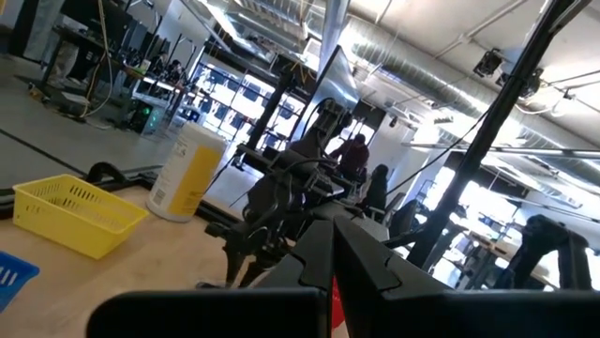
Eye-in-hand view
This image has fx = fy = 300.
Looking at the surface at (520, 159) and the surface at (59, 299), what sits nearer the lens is the surface at (59, 299).
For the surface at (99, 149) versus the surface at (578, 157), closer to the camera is the surface at (99, 149).
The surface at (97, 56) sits 4.06 m from the camera.
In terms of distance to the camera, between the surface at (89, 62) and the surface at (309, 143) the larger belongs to the surface at (89, 62).
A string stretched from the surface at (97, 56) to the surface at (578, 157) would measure 6.51 m.
